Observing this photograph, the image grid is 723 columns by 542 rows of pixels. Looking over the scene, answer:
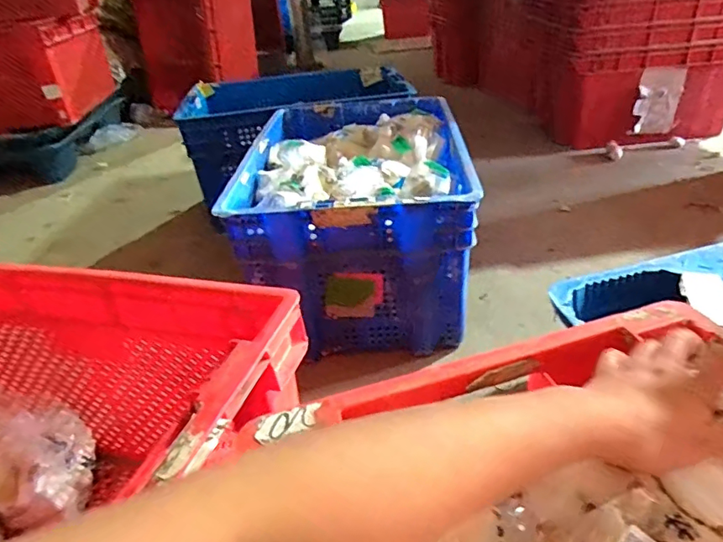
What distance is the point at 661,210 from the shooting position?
1306 millimetres

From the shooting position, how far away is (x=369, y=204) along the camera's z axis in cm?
75.1

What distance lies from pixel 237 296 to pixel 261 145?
0.549 metres

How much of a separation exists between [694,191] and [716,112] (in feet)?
1.611

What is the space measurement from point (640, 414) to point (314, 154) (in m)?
0.856

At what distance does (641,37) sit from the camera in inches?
59.73

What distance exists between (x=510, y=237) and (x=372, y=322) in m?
0.552

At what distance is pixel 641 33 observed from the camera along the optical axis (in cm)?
151.1

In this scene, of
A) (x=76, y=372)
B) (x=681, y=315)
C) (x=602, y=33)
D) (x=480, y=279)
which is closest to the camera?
(x=681, y=315)

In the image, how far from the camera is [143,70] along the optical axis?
2580mm

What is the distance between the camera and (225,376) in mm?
446

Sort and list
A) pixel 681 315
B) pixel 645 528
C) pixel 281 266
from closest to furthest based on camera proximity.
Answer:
pixel 645 528, pixel 681 315, pixel 281 266

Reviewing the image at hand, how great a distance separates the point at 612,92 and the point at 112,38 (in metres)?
2.031

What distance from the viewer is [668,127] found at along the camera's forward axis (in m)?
1.662

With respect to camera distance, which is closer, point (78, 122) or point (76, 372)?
point (76, 372)

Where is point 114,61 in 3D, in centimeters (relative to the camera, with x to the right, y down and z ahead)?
(-106.9, -91.0, 233.2)

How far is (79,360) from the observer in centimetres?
71.0

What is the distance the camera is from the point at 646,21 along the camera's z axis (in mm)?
1492

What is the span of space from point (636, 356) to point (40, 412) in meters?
0.755

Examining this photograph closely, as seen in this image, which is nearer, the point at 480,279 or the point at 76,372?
the point at 76,372

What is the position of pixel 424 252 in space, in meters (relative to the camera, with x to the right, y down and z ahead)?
(0.100, -0.029, 0.819)

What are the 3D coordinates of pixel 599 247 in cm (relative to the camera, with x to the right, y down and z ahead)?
(56.7, -5.7, 120.8)

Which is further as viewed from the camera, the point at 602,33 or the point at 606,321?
the point at 602,33
